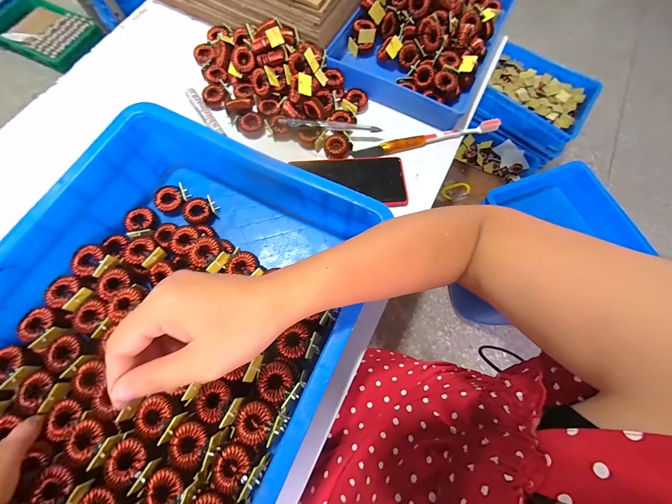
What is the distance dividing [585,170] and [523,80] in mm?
553

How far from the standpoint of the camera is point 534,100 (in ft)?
3.383

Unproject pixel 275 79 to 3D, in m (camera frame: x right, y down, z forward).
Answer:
(-0.086, -0.244, 0.403)

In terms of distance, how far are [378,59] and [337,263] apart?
41.9 centimetres

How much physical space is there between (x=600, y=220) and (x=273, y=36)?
2.893 feet

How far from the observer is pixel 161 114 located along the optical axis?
1.060ft

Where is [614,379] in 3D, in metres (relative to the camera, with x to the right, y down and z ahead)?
(0.154, 0.070, 0.158)

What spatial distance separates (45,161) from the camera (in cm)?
43.1

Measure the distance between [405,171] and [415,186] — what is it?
1.08 inches

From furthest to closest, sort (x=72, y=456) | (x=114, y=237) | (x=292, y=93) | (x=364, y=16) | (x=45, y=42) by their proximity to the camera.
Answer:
(x=45, y=42)
(x=364, y=16)
(x=292, y=93)
(x=114, y=237)
(x=72, y=456)

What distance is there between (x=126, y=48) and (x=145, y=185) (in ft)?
0.916

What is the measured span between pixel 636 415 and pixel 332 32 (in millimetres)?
533

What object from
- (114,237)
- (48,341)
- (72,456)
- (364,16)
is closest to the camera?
(72,456)

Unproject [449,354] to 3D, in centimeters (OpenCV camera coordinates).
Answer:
(39.6, 35.9, 99.8)

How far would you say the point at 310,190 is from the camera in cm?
31.5

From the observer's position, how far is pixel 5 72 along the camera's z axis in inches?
47.90

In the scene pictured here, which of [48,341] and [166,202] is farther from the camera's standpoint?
[166,202]

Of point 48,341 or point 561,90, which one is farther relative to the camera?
point 561,90

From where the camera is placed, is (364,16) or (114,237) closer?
(114,237)

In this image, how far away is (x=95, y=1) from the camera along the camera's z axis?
836 mm

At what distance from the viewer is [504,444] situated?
218 mm

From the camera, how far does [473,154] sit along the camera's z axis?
3.516ft

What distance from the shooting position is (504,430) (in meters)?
0.229
